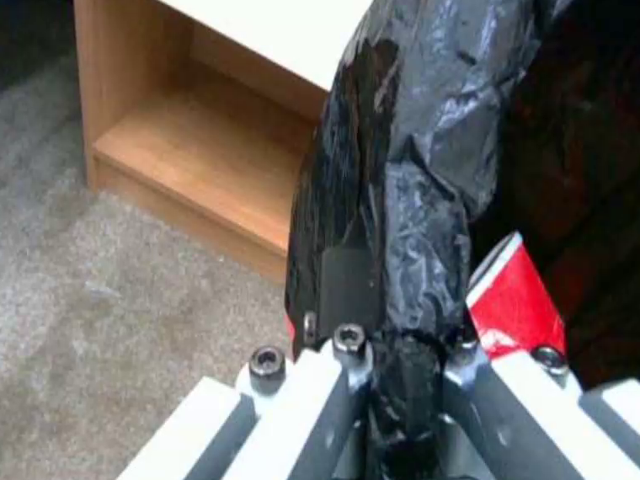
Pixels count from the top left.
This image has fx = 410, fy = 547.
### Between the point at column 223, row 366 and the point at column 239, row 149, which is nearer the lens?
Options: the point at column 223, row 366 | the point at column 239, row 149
the point at column 223, row 366

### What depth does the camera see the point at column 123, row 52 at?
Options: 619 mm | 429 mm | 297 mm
619 mm

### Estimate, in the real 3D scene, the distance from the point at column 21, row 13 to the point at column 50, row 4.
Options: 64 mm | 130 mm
64 mm

